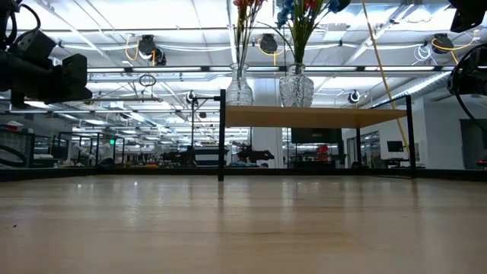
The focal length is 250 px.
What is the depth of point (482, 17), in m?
0.36
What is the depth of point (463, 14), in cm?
39.1
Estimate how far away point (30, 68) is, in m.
0.40
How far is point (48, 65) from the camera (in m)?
0.42
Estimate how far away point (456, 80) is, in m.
0.57
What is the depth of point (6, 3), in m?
0.37
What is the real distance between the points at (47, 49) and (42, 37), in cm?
1.9
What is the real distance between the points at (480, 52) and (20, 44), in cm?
86.9
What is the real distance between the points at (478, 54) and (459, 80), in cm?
6.6
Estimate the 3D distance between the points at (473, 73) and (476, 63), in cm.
3.8
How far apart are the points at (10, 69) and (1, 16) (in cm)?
7.5
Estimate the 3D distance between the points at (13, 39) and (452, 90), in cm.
92.8
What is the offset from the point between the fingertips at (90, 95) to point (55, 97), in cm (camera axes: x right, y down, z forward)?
-3.2, 1.3, -5.5
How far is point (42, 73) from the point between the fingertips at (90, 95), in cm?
11.0
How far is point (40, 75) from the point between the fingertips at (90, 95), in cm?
11.2
